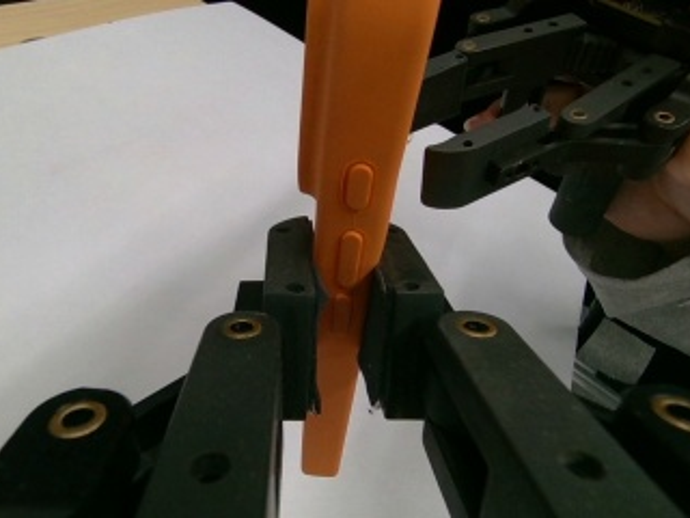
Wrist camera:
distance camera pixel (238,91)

roughly 43.2 cm

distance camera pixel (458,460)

roughly 7.3 cm

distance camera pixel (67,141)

roughly 30.8 cm

